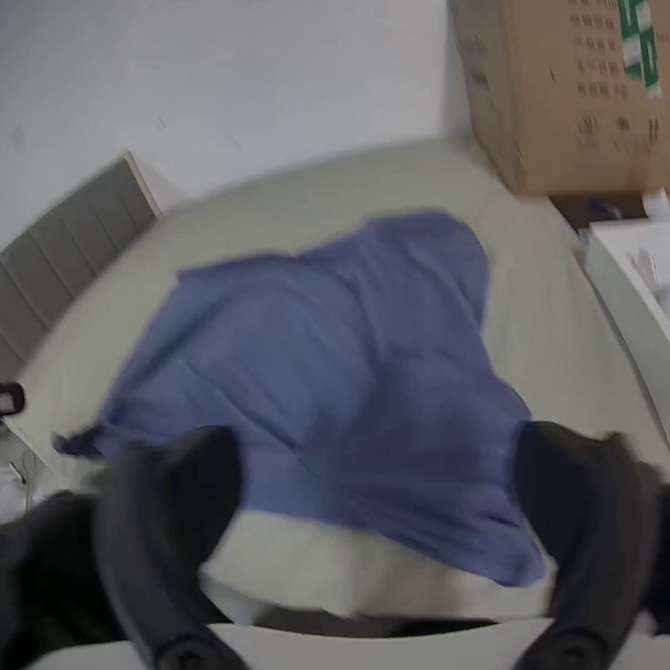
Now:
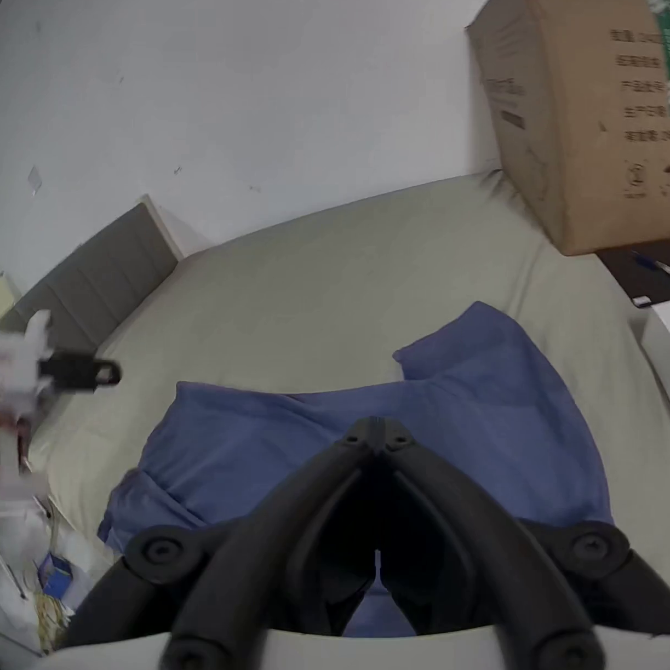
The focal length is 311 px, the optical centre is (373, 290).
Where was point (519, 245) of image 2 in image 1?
[476, 188]
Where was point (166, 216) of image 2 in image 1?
[146, 170]
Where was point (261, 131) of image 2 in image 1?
[243, 87]
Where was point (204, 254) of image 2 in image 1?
[181, 208]
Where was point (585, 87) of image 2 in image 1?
[538, 44]
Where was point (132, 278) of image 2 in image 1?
[111, 229]
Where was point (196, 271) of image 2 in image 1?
[174, 222]
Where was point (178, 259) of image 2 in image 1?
[156, 214]
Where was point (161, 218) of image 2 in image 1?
[140, 172]
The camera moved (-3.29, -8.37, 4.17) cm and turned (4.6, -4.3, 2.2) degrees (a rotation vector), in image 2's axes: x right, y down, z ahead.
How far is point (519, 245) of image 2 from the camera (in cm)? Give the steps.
Match in image 1: (476, 188)
Lens distortion: too large to triangulate
Depth ≈ 56.5 cm
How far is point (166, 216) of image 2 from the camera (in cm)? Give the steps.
Match in image 1: (146, 170)
Lens distortion: too large to triangulate
Depth ≈ 128.1 cm
